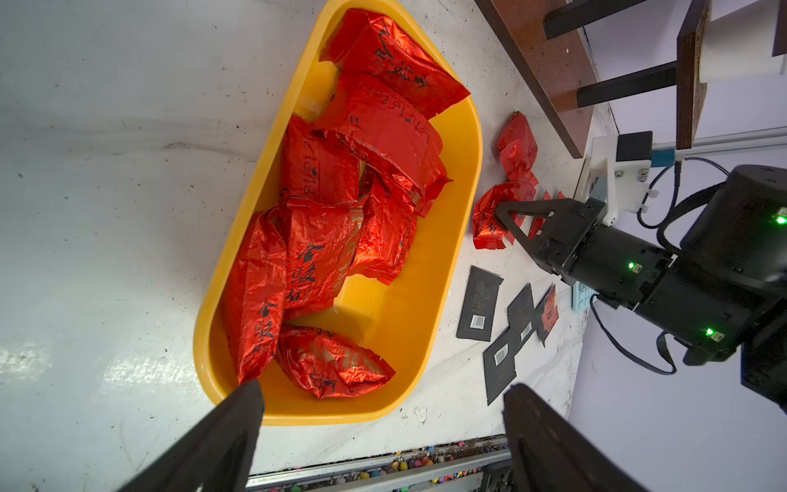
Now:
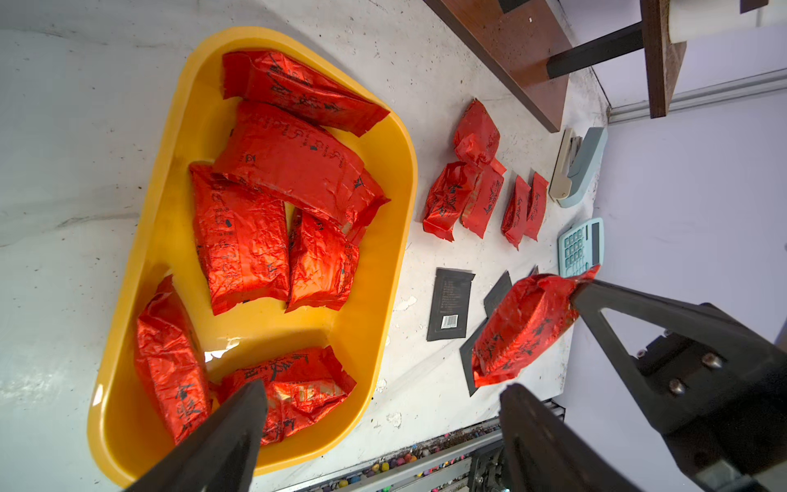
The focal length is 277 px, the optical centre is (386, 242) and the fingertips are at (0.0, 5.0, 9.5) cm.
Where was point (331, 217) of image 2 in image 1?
[415, 186]
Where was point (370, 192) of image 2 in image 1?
[437, 170]
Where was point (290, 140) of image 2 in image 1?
[389, 109]
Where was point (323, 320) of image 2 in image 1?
[369, 295]
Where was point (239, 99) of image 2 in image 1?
[335, 67]
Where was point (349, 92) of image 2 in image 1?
[440, 68]
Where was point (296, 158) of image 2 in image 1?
[393, 126]
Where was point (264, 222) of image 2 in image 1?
[343, 179]
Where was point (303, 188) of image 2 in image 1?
[397, 155]
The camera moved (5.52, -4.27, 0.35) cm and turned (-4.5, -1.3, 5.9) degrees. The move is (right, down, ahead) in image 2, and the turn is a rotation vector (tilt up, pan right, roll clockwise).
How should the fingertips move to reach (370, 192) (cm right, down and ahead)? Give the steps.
Same point in image 1: (437, 170)
Lens distortion: small
Without the rotation = (437, 170) rotated by (4.5, 1.3, -5.9) degrees = (436, 141)
Shift in x = 436 - 370 = 66 px
Pixels from centre = 436 - 386 = 50 px
Depth = (focal length * move right - pixels from centre * move ahead) / shift = (277 * 5.52 - 50 * 0.35) / 66 = (1529.04 - 17.5) / 66 = 1511.54 / 66 = 22.9 cm
Right of the camera ~ -1.3 cm
Down from the camera ~ -3.9 cm
Offset = (right, down, depth) - fingertips = (-1.3, -3.9, 22.9) - (0.0, 5.0, 9.5) = (-1.3, -8.9, 13.4) cm
Between the fingers? no
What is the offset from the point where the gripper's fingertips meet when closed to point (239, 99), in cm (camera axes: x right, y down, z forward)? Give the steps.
Same point in image 1: (335, 67)
Lens distortion: small
Without the rotation = (335, 67) rotated by (4.5, 1.3, -5.9) degrees = (319, 42)
Shift in x = 319 - 239 = 80 px
Pixels from centre = 319 - 386 = -67 px
Depth = (focal length * move right - pixels from centre * move ahead) / shift = (277 * 5.52 - (-67) * 0.35) / 80 = (1529.04 - (-23.45)) / 80 = 1552.49 / 80 = 19.4 cm
Right of the camera ~ -10.3 cm
Down from the camera ~ -9.4 cm
Offset = (right, down, depth) - fingertips = (-10.3, -9.4, 19.4) - (0.0, 5.0, 9.5) = (-10.3, -14.4, 9.9) cm
Between the fingers? no
